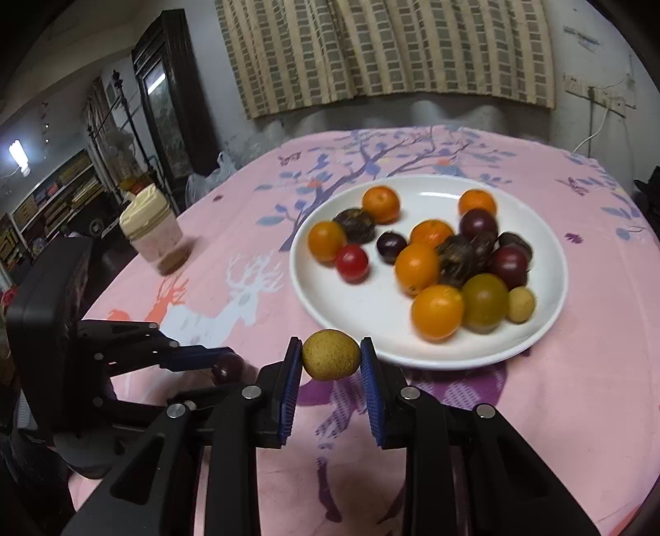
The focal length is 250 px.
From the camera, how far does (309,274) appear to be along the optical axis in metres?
0.221

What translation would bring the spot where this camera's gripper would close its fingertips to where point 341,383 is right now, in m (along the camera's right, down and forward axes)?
(0.006, 0.035, 0.038)

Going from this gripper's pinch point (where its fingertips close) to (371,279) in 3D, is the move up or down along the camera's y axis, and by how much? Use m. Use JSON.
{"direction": "up", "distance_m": 0.038}

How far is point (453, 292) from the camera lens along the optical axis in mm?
146

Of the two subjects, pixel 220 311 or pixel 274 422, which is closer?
pixel 274 422

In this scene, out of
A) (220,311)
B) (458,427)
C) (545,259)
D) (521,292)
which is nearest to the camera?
(458,427)

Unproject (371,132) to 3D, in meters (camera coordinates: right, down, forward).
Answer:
(0.105, -0.397, 0.589)

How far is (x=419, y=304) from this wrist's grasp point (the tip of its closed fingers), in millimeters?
66

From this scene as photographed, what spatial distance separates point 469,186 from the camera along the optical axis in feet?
0.867

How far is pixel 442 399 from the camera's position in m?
0.141

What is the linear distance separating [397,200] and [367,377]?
0.215 m

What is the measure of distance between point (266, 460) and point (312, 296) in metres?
0.126

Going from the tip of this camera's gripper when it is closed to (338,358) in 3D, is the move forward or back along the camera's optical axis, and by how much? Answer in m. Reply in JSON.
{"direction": "back", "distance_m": 0.019}

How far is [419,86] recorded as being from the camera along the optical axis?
0.733 meters

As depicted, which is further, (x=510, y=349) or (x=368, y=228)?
(x=368, y=228)

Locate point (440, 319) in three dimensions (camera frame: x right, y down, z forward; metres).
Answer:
(0.067, 0.024, 0.146)

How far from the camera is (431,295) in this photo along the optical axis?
0.152m

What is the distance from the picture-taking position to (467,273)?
162 millimetres

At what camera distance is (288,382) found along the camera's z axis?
0.088 m

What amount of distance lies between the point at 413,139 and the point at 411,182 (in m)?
0.278

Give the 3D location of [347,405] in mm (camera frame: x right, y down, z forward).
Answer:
(10, 83, 155)

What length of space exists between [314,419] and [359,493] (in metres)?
0.060

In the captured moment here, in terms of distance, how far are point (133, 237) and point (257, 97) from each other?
3.824ft

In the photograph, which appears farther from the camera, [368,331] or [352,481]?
[368,331]

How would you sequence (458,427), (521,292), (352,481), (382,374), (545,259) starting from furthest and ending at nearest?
1. (545,259)
2. (521,292)
3. (352,481)
4. (382,374)
5. (458,427)

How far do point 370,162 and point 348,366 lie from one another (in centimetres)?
41.2

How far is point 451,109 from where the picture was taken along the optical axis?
2.499ft
